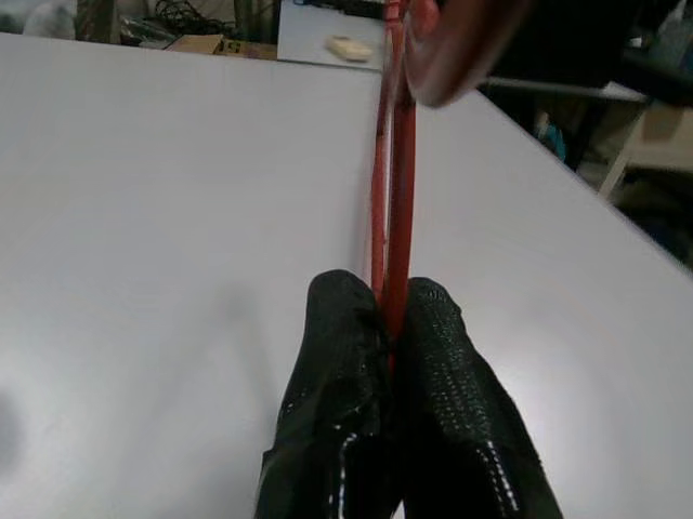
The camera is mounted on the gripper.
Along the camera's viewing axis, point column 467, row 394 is 2.4 in out.
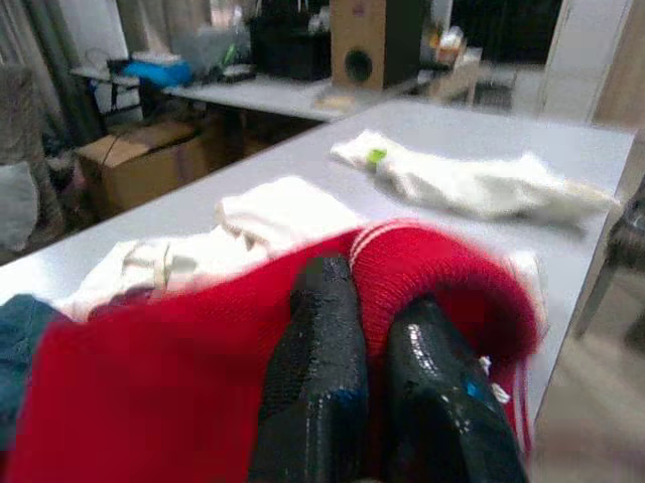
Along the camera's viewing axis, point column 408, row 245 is 3.1 in out.
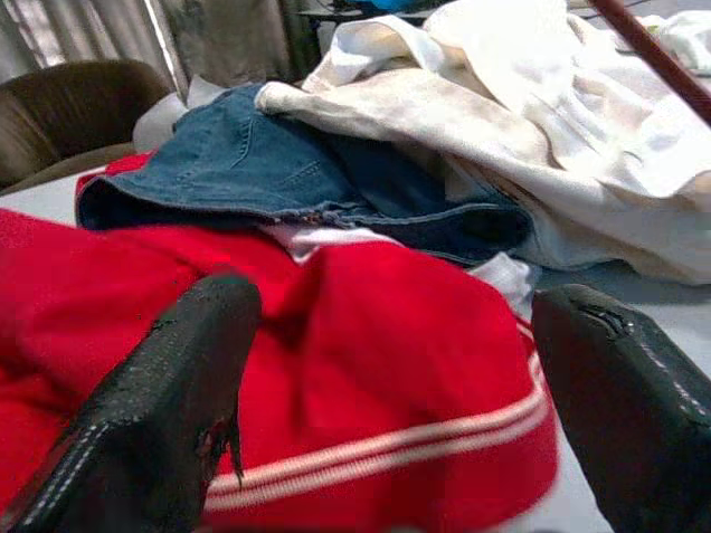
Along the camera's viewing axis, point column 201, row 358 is 2.7 in out.
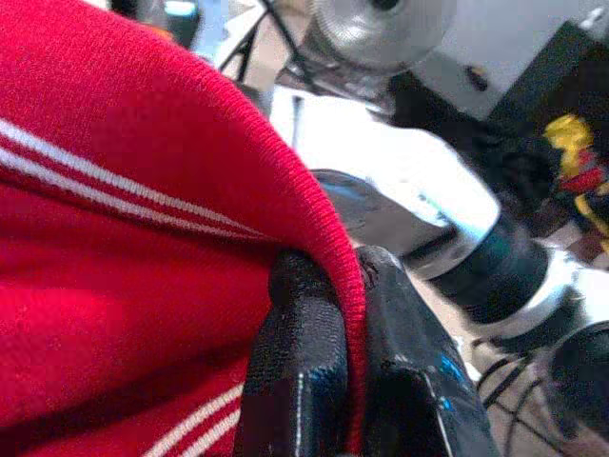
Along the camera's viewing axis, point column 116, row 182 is 3.4 in out.
